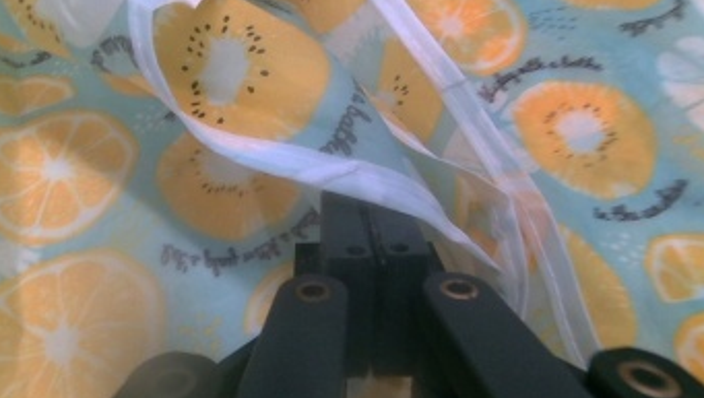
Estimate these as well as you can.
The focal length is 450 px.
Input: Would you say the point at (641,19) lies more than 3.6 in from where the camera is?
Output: Yes.
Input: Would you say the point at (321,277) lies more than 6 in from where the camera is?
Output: No.
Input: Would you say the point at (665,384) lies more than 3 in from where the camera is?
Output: No.
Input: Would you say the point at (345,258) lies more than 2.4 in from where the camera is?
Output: Yes.
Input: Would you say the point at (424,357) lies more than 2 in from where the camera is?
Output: Yes.
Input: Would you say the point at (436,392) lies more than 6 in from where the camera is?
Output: No.
